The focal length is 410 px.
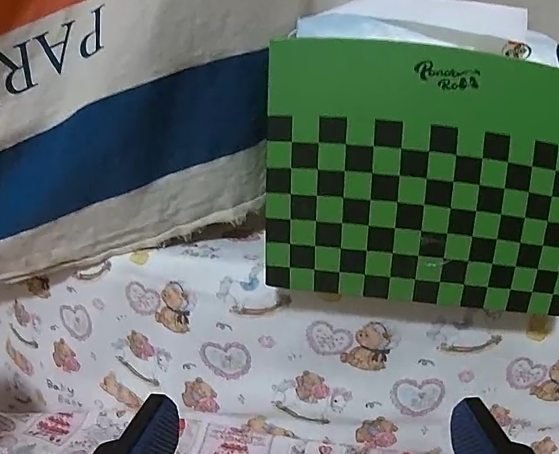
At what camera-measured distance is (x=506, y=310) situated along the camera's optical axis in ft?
0.633

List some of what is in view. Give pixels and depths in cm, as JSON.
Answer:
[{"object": "checkered board", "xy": [434, 191], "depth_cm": 18.7}]

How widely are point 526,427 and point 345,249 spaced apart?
0.189 m

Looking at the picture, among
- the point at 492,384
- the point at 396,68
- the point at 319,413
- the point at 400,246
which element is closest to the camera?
the point at 396,68

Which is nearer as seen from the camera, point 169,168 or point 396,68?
point 396,68

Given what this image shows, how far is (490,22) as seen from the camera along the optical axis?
19.7 cm

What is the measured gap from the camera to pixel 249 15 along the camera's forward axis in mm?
237

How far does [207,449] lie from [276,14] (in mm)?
309

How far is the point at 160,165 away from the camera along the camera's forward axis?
10.09 inches

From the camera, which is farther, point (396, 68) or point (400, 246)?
point (400, 246)

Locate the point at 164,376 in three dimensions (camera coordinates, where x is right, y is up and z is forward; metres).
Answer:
(-0.089, -0.110, 0.287)

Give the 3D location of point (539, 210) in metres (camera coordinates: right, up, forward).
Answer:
(0.127, 0.013, 0.175)

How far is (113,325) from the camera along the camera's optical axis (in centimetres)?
28.8

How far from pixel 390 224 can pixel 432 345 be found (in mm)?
90

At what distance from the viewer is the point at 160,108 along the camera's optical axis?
240 millimetres

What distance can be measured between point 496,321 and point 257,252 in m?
0.159

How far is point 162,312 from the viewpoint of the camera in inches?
10.78

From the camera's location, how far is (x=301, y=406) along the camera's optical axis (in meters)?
0.264
